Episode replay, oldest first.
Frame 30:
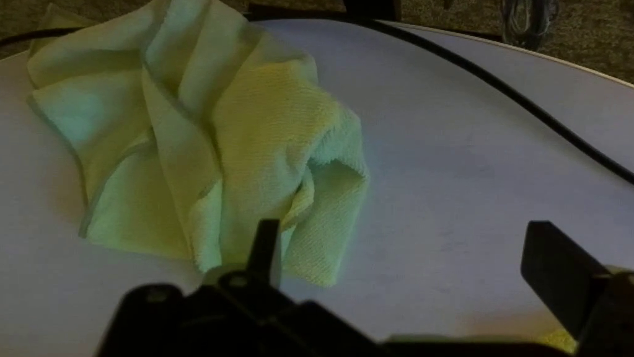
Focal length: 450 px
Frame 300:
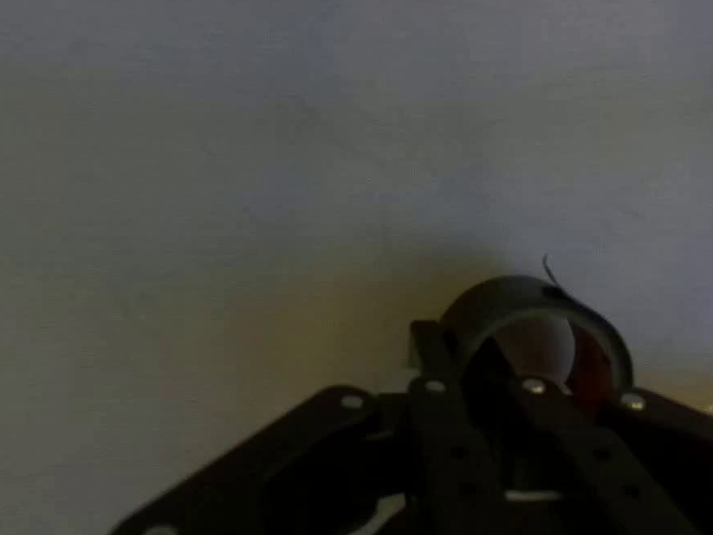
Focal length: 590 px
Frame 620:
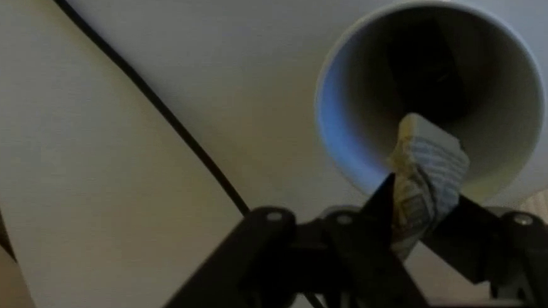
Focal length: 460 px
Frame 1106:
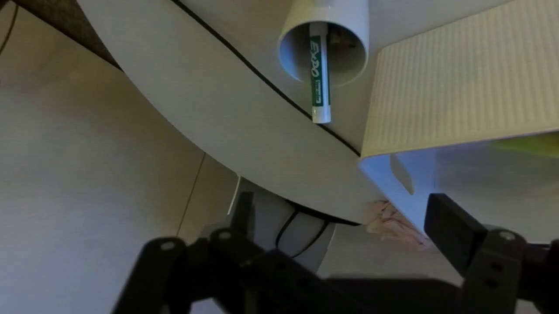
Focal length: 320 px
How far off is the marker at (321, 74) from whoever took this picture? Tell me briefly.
Maybe 28.2 cm.

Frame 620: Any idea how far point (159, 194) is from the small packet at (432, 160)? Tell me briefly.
26.7 cm or so.

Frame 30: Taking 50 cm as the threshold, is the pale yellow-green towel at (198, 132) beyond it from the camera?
No

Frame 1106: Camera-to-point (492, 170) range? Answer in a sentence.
I'd estimate 50.6 cm.

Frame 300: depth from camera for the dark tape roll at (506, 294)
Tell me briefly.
About 16.6 cm from the camera.

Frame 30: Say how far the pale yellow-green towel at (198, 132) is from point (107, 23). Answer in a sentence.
I'd say 10.4 cm.

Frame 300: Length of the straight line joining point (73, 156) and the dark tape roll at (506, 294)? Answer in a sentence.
I get 13.1 cm.

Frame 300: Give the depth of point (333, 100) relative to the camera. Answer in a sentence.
I'd say 16.8 cm.

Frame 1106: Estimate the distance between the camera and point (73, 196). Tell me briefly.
About 141.6 cm.

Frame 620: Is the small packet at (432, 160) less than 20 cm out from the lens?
Yes

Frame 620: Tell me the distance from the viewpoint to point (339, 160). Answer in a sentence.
The depth is 18.1 cm.

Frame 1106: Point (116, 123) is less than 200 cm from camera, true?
Yes

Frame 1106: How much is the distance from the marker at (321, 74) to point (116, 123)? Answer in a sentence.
It's about 156.8 cm.

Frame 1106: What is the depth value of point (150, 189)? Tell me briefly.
Estimated at 164.4 cm.

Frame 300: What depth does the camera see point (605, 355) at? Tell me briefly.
Looks like 16.2 cm.

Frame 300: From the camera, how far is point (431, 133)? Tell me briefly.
Roughly 16.9 cm from the viewpoint.

